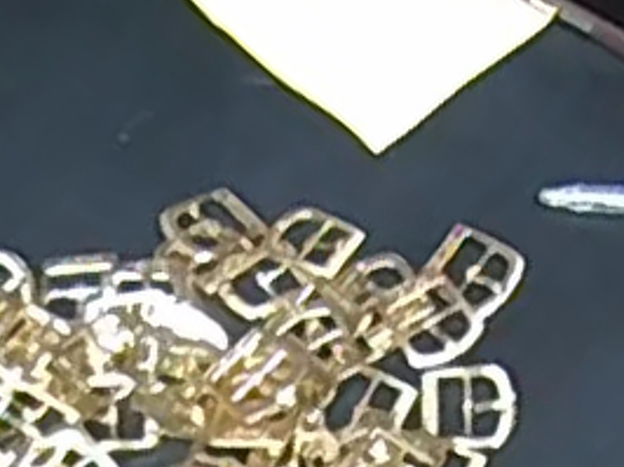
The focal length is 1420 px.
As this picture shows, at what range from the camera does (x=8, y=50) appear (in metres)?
0.499

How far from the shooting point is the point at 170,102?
0.481 meters

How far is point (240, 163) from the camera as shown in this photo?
463 millimetres

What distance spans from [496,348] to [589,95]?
0.105 m

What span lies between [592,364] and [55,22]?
0.735 ft

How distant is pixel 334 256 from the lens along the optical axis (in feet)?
1.425

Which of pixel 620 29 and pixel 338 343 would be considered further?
pixel 620 29

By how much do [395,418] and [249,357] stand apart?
0.045 meters

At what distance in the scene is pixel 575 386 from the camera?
0.405m

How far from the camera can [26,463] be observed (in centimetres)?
40.0

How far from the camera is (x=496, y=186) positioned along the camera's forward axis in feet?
1.464

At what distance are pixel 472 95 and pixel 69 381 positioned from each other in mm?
162

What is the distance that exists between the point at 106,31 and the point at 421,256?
14.4 cm

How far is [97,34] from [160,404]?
15.3 centimetres

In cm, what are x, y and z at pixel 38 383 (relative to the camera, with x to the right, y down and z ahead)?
(-7.8, 4.3, 41.2)

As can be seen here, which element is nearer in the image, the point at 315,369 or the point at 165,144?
the point at 315,369

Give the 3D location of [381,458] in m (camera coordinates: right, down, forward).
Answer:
(0.019, 0.063, 0.392)

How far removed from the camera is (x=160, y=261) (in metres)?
0.434

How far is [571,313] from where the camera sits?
0.417 metres

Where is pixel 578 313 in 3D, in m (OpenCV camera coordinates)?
(0.079, 0.024, 0.417)
